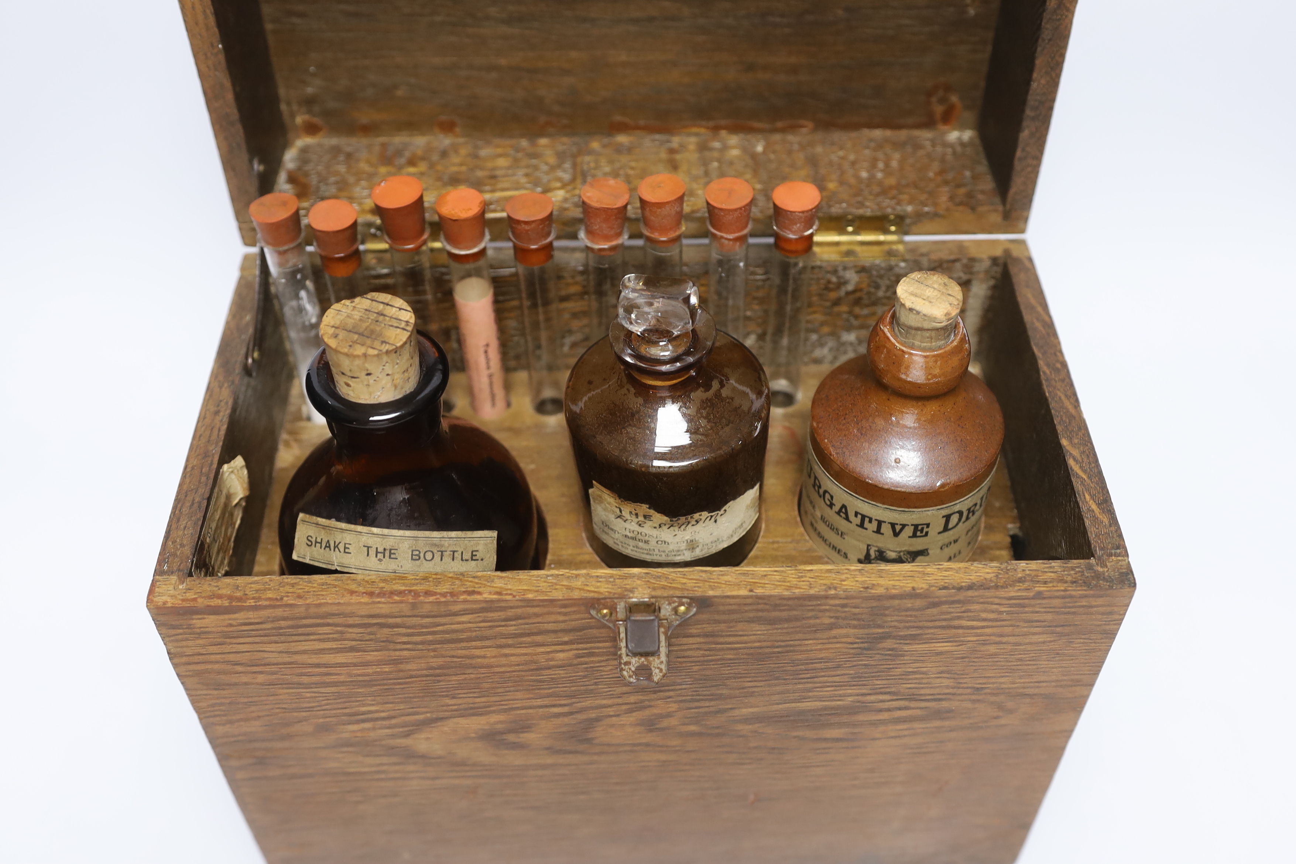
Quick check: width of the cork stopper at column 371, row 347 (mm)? That'd be about 32 mm.
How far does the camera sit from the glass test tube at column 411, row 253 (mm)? It's roughly 785 mm from the lens.
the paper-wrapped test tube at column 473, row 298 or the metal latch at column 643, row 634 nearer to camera It looks like the metal latch is nearer.
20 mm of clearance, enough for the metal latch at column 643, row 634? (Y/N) N
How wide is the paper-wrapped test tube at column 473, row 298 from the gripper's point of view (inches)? About 0.7 in, judging by the image.
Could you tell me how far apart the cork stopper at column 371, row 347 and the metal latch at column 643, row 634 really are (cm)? 14.4 cm
